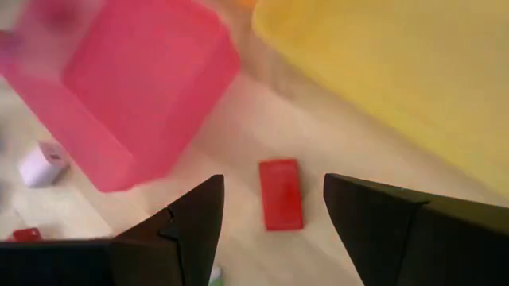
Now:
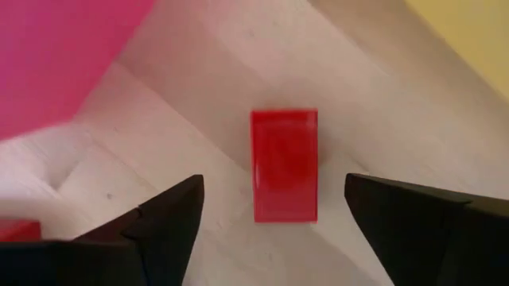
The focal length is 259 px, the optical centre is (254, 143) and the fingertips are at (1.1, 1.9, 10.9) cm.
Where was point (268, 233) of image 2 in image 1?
[274, 240]
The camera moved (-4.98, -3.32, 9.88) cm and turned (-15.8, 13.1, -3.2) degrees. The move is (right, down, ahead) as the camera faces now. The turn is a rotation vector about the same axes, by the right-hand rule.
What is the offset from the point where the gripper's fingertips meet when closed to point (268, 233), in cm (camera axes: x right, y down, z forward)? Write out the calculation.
Match in image 1: (274, 240)
Lens distortion: small
With the camera's turn undone = (274, 240) rotated by (15.8, -13.1, 3.2) degrees = (211, 164)
Parallax in y = 164 - 233 = -69 px
Pixels from centre = 164 - 143 = 21 px
Depth = (focal length × move down - pixels from centre × move ahead) / parallax = (259 × (-3.32) - 21 × 9.88) / (-69) = (-859.88 - 207.48) / (-69) = -1067.36 / (-69) = 15.5 cm
Right of the camera = (x - centre x) × depth / focal length = (268 - 254) × 15.5 / 259 = 0.8 cm
Down from the camera = (y - centre y) × depth / focal length = (233 - 143) × 15.5 / 259 = 5.4 cm
From the fingertips = (right, down, depth) - fingertips = (0.8, 5.4, 15.5) - (1.1, 1.9, 10.9) = (-0.3, 3.5, 4.6) cm
Between the fingers? no
